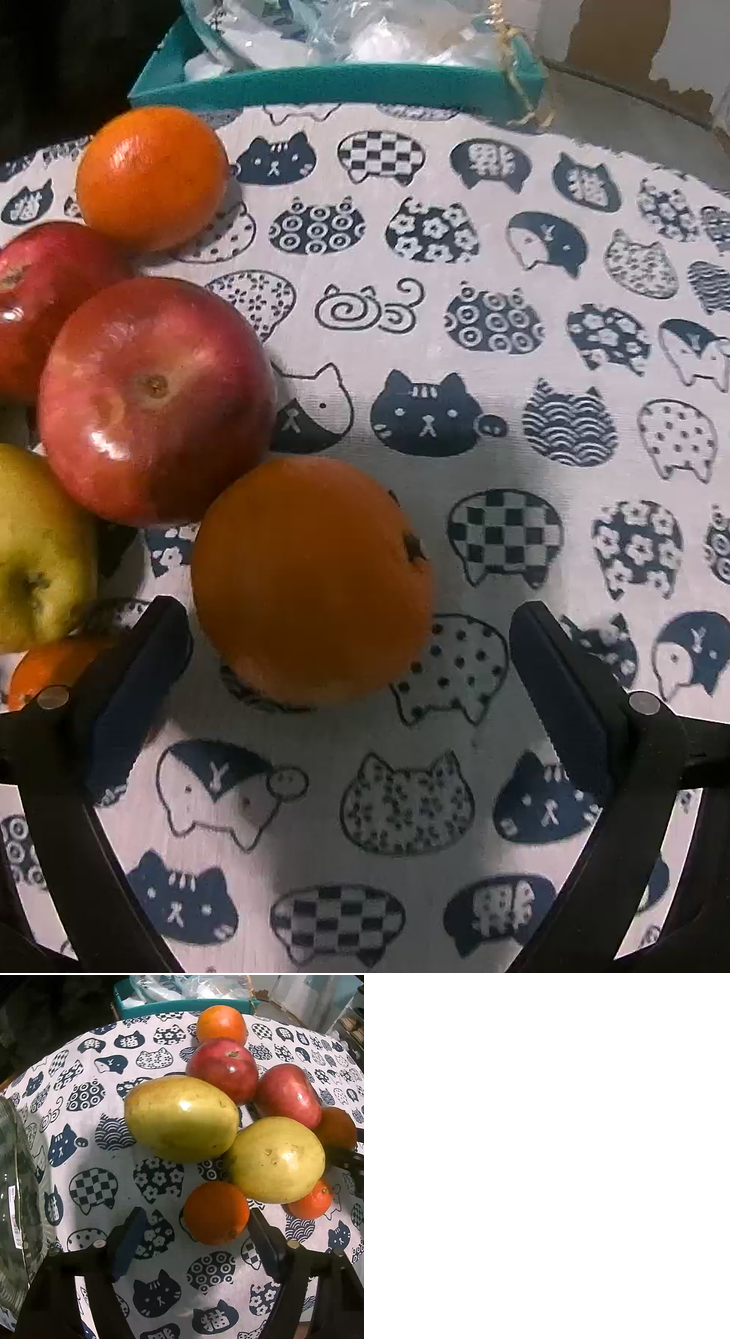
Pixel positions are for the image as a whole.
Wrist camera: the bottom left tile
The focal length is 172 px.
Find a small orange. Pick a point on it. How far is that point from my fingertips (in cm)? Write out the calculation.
Where the fingertips would meet: pixel (195, 1208), depth ≈ 13.1 cm
Small orange: pixel (216, 1213), depth ≈ 9.7 cm
Ahead = object depth − fingertip depth = 9.7 − 13.1 = -3.4 cm
Right of the fingertips ≈ 1.2 cm
Down from the fingertips ≈ -0.6 cm
Straight-line distance = √(ahead² + right² + down²) = √((-3.4)² + 1.2² + (-0.6)²) = 3.7 cm
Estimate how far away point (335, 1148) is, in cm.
12.4
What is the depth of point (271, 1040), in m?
0.206
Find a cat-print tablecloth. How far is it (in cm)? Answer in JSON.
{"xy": [168, 1255], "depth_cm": 11.7}
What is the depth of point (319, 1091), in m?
0.206
